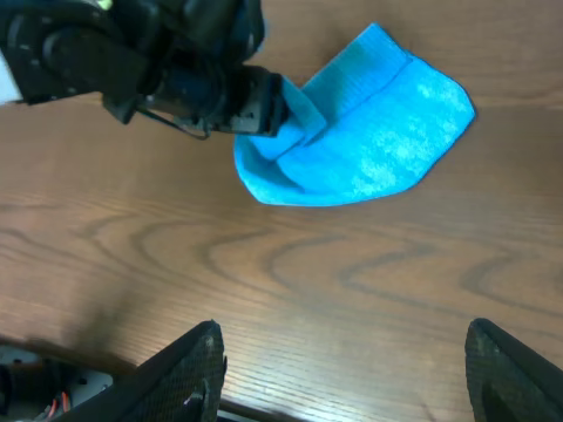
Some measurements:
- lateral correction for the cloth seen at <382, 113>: right
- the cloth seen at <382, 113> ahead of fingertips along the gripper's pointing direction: 16 inches
